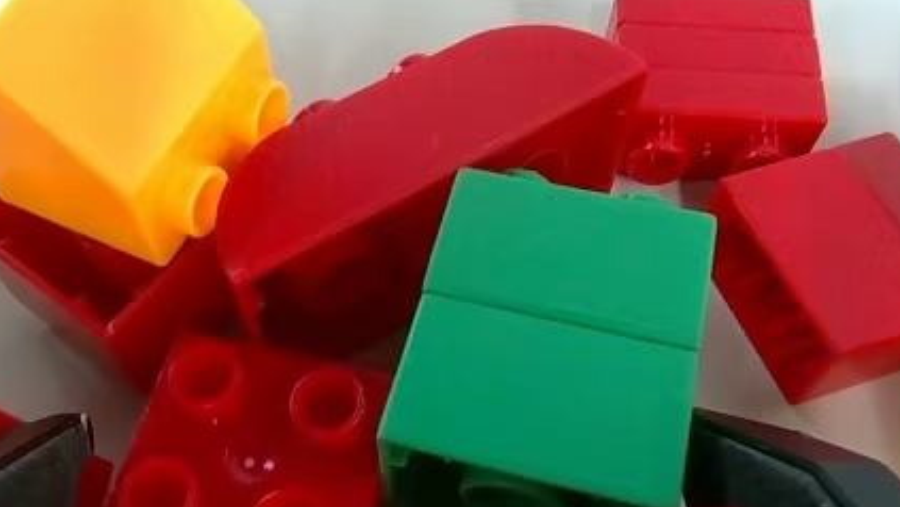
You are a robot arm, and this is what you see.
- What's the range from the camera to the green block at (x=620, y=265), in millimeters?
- 95 mm.
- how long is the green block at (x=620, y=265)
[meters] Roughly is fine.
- 0.03 m.
